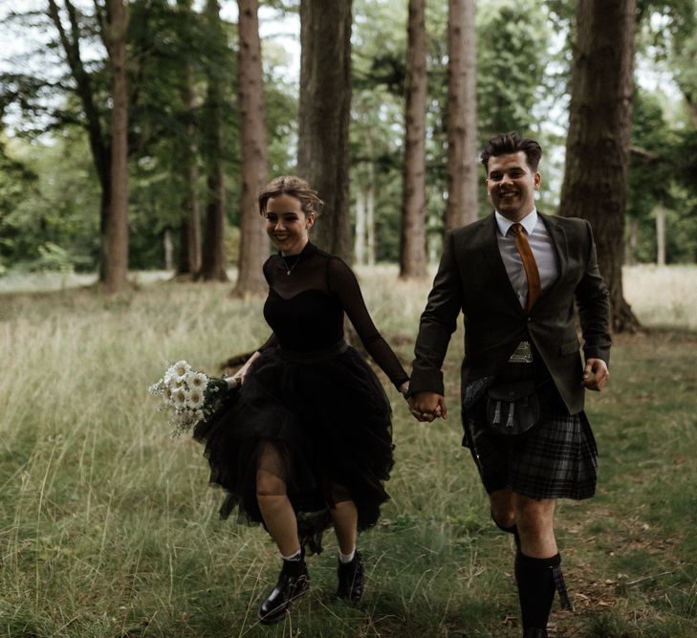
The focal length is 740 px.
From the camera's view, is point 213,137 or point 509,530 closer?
point 509,530

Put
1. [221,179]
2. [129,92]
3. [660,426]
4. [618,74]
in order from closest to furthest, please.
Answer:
[660,426] → [618,74] → [129,92] → [221,179]

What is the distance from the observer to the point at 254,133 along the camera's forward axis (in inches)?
596

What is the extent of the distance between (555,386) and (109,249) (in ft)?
50.1

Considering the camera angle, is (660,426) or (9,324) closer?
(660,426)

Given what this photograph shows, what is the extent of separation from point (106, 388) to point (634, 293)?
12.7 meters

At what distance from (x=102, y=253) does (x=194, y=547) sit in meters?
17.2

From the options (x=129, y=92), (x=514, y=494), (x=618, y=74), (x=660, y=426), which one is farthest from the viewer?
(x=129, y=92)

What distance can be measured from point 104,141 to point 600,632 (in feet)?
64.8

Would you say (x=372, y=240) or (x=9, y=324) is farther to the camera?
(x=372, y=240)

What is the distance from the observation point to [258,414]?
3395 mm

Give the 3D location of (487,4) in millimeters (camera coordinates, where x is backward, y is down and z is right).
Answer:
(-27750, -11828, 5213)

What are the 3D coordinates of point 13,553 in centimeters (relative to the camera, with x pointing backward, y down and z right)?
(-381, 121, -173)

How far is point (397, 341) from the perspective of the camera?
32.5ft

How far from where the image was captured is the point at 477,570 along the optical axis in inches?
160

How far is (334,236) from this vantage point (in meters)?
8.01

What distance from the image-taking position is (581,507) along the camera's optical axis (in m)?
5.11

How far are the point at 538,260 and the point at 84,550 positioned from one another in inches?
110

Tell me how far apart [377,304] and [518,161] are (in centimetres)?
1009

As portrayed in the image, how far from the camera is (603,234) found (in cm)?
1015

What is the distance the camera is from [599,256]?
406 inches

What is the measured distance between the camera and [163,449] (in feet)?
18.4

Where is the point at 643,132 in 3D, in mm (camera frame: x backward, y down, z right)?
(-20578, -5199, 8238)
